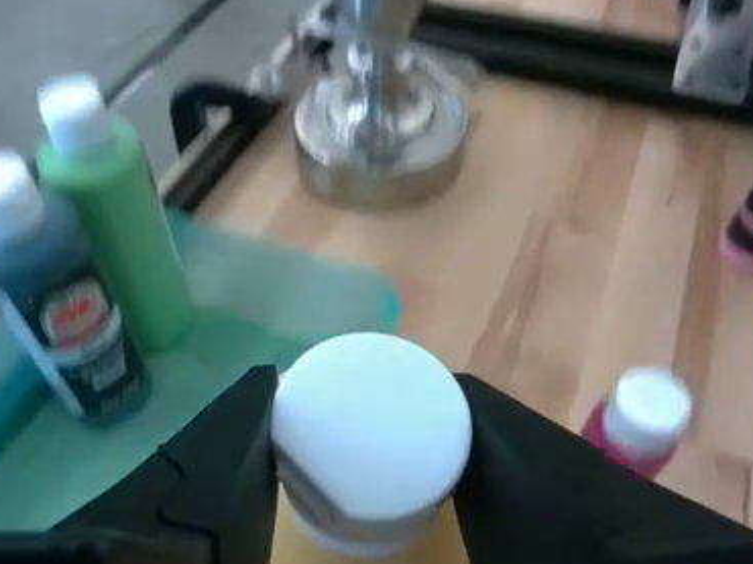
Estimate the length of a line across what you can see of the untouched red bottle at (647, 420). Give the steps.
Actual size ~ 2.8 cm
Endpoints: (614, 395), (677, 443)
Size in pixels = sqrt((677 - 614)**2 + (443 - 395)**2) = 79 px
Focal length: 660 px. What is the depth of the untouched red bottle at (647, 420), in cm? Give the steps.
Distance = focal length * actual size / size in pixels = 660 * 2.8 / 79 = 23.4 cm
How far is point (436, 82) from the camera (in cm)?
47.5
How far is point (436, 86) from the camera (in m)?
0.473
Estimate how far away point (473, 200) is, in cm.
45.9
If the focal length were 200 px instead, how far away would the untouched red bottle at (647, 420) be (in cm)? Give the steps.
Distance = focal length * actual size / size in pixels = 200 * 2.8 / 79 = 7.1 cm
